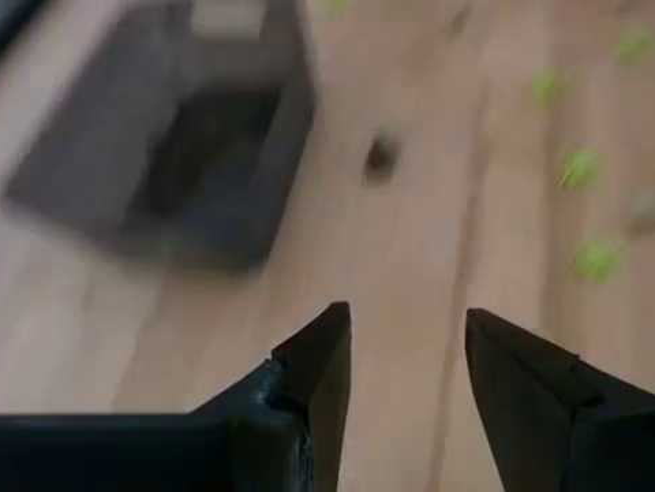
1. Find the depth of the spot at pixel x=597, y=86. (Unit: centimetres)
Depth: 30.0 cm.
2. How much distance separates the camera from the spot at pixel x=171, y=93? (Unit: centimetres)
The camera is 37.6 cm from the spot at pixel x=171, y=93.
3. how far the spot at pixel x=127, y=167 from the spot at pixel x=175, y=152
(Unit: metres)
Just about 0.035 m.
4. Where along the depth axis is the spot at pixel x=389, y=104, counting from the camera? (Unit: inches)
I'd estimate 13.2 in.
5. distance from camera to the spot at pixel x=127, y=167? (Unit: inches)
Close to 13.3 in.
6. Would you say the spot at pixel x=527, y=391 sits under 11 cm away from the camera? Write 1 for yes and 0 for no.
1
